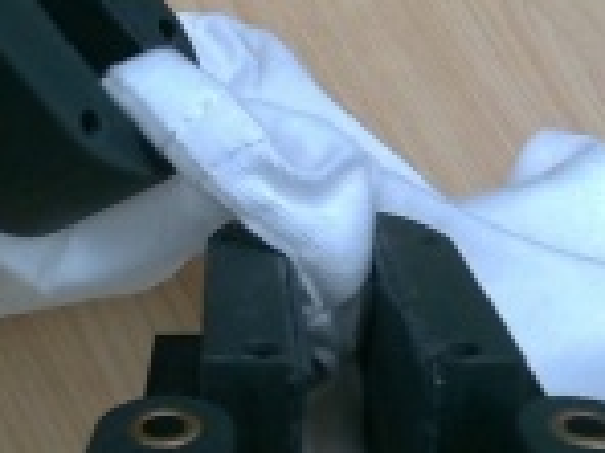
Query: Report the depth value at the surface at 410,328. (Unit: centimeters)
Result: 7.9 cm
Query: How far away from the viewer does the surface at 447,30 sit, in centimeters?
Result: 27.8 cm
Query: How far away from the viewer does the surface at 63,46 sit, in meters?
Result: 0.083 m
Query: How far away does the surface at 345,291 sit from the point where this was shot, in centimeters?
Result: 9.4 cm
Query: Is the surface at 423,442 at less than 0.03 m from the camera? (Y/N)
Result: N
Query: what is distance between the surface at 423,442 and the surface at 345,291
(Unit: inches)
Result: 0.9 in
